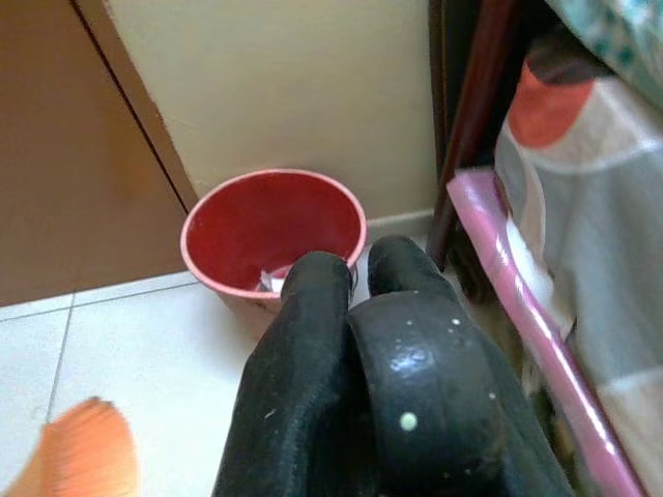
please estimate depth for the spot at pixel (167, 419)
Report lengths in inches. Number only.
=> 29.8
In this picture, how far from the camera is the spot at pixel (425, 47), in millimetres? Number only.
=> 589
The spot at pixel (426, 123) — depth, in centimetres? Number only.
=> 69.3
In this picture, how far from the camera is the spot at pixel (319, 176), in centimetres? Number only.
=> 69.9
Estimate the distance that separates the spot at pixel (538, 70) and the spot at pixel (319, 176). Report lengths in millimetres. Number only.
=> 360
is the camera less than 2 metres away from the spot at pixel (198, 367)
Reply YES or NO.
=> YES
